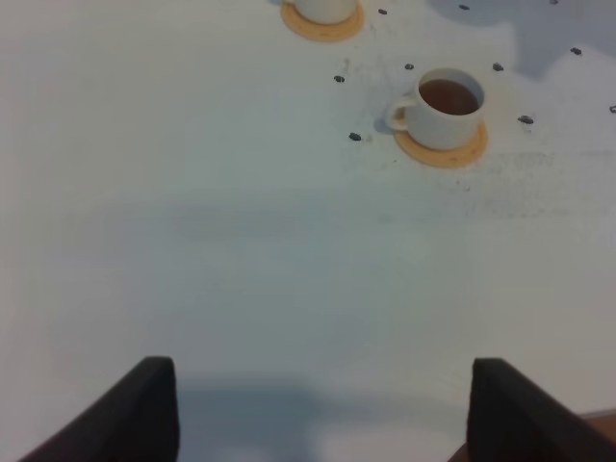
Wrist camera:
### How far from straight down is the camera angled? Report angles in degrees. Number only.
33

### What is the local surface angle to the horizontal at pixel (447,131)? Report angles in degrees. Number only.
88

